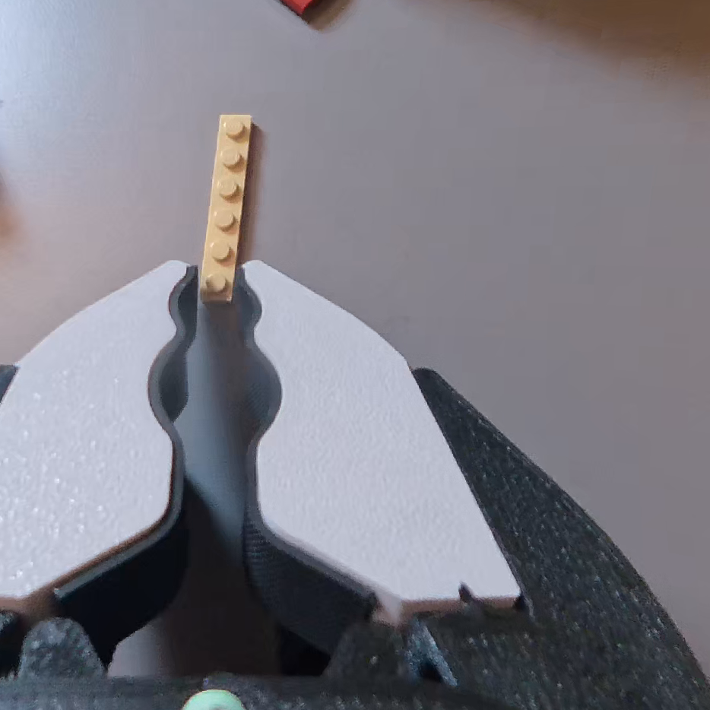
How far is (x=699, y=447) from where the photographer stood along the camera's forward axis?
0.488 ft

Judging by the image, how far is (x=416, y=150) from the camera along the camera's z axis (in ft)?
0.502

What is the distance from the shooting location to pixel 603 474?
0.146 metres

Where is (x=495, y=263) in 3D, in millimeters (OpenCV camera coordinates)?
(30, -22, 151)

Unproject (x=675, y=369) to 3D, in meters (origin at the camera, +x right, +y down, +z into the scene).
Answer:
(0.065, 0.002, 0.150)

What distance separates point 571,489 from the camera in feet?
0.477

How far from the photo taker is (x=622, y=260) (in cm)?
15.3

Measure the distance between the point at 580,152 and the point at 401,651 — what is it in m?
0.129

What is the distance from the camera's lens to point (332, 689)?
0.056 m

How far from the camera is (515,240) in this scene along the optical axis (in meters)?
0.152

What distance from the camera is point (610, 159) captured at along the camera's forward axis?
156 mm

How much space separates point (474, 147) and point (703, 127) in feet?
0.164

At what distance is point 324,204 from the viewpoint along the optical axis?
150 millimetres

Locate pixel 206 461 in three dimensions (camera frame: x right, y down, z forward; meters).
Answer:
(-0.036, 0.024, 0.139)
